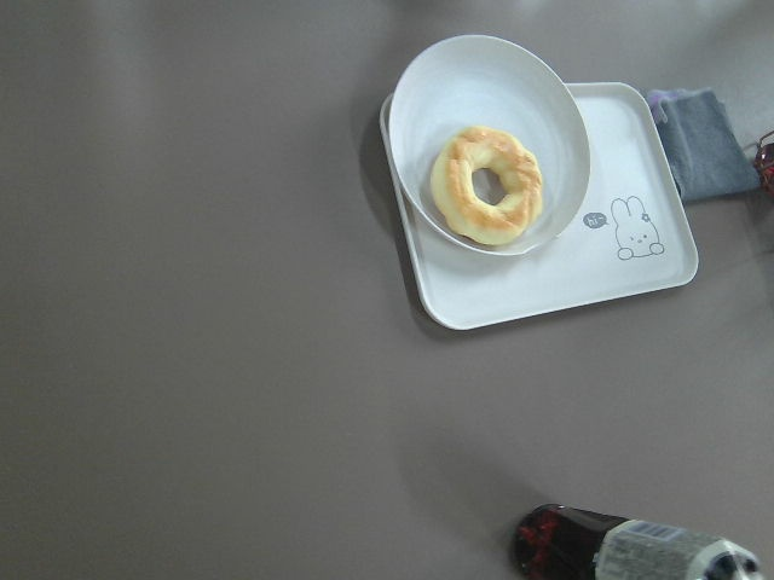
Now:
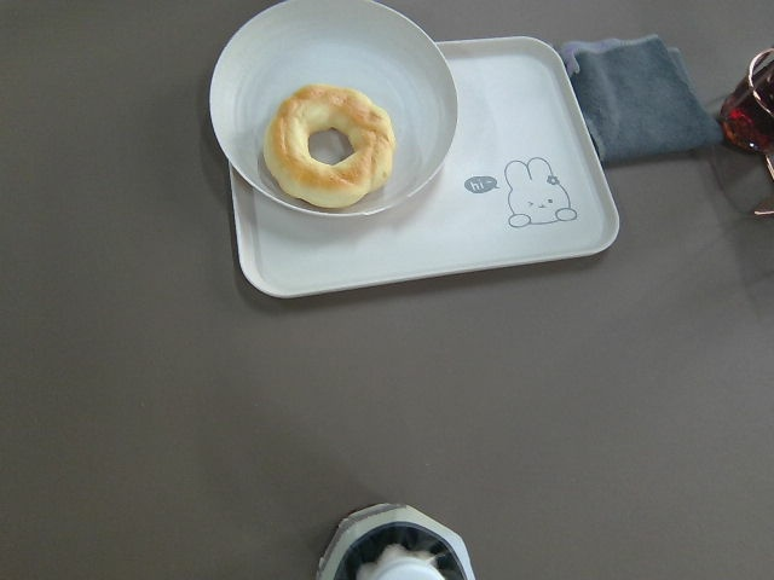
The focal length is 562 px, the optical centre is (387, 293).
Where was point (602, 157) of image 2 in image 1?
[683, 199]
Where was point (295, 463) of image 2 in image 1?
[483, 475]
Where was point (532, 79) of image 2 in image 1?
[624, 121]
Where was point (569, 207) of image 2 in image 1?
[658, 241]
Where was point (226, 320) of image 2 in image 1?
[411, 351]
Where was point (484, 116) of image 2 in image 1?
[591, 155]
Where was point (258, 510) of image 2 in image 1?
[460, 518]
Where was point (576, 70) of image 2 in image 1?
[664, 120]
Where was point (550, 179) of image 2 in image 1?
[644, 216]
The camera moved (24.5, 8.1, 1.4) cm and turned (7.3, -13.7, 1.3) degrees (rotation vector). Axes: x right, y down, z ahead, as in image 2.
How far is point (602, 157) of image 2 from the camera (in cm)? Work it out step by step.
Match in image 1: (683, 199)
Lens distortion: small
Corrected for the turn = (683, 199) rotated by (-7.3, 13.7, -1.3) degrees = (875, 252)
Parallax in x = 875 - 602 = 273 px
Pixels from centre = 875 - 387 = 488 px
Depth = (focal length * move right - pixels from centre * move ahead) / parallax = (562 * 24.5 - 488 * 1.4) / 273 = (13769 - 683.2) / 273 = 13085.8 / 273 = 47.9 cm
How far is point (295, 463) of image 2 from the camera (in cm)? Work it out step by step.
Match in image 1: (483, 475)
Lens distortion: small
Corrected for the turn = (483, 475) rotated by (-7.3, 13.7, -1.3) degrees = (646, 572)
Parallax in x = 646 - 295 = 351 px
Pixels from centre = 646 - 387 = 259 px
Depth = (focal length * move right - pixels from centre * move ahead) / parallax = (562 * 24.5 - 259 * 1.4) / 351 = (13769 - 362.6) / 351 = 13406.4 / 351 = 38.2 cm
